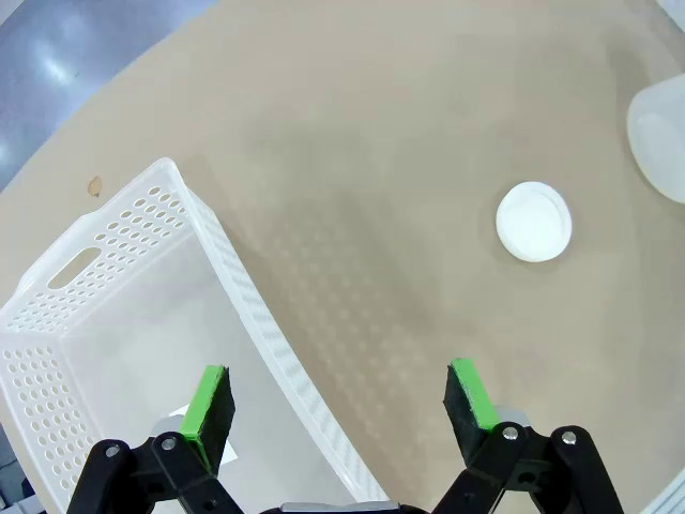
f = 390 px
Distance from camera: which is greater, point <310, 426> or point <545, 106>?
point <545, 106>
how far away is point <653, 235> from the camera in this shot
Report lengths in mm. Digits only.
235
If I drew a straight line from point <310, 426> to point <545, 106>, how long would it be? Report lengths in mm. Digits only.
279
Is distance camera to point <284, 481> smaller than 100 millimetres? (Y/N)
N
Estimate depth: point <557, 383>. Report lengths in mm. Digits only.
231
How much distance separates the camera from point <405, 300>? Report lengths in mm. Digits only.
249
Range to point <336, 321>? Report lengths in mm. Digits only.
251
